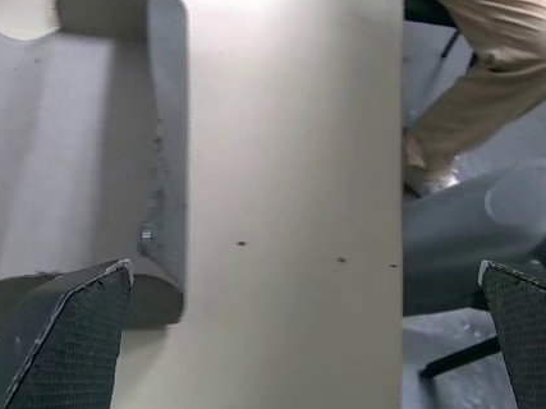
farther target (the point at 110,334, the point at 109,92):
The point at 109,92.
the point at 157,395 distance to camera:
5.7 inches.
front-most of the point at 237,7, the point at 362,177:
The point at 362,177.
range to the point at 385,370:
6.3 inches.
